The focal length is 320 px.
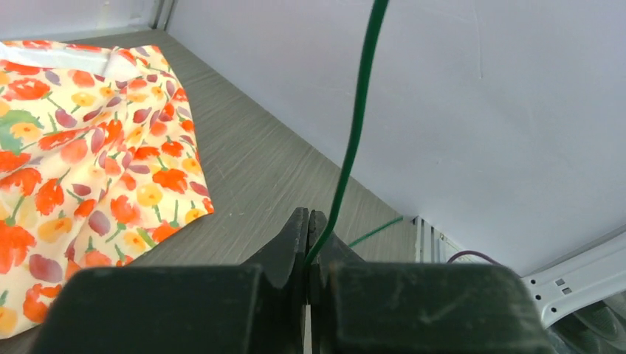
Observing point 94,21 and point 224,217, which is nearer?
point 224,217

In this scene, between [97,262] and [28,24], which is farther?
[28,24]

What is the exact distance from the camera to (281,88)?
2.251ft

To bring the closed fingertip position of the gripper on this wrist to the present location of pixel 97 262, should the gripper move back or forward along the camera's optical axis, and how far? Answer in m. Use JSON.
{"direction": "forward", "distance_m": 0.160}

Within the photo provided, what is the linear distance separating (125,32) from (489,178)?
0.78 meters

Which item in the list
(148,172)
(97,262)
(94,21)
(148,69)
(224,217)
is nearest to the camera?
(97,262)

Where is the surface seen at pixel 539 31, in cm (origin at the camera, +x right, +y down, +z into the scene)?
(37.2, -24.2, 51.7)

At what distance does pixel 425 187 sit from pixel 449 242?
158mm

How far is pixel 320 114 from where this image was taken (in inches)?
27.17

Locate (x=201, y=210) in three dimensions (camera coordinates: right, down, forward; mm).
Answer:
(-136, 39, 392)

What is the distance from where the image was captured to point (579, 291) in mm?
363

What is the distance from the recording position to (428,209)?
0.73 m

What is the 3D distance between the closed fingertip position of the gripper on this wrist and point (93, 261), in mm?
271

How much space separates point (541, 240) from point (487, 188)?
172 millimetres

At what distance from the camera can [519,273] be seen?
0.73 m

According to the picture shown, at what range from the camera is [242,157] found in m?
0.55

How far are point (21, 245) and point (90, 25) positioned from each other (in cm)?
45.1

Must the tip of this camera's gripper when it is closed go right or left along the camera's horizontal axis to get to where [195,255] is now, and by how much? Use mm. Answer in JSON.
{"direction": "left", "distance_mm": 138}

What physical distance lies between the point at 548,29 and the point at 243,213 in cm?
56.9

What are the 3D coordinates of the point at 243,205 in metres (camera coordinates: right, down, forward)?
(-0.103, 0.039, 0.478)

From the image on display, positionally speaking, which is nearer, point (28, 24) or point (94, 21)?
point (28, 24)

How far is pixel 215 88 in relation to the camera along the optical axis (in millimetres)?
638

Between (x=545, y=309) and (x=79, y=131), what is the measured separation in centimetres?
58.4

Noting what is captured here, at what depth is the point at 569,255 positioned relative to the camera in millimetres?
675

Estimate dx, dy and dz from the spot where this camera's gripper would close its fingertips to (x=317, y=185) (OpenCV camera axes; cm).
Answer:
(1.2, -0.5, 46.6)

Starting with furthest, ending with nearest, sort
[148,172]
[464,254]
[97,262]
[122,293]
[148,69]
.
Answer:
1. [464,254]
2. [148,69]
3. [148,172]
4. [97,262]
5. [122,293]

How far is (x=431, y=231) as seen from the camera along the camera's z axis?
0.74m
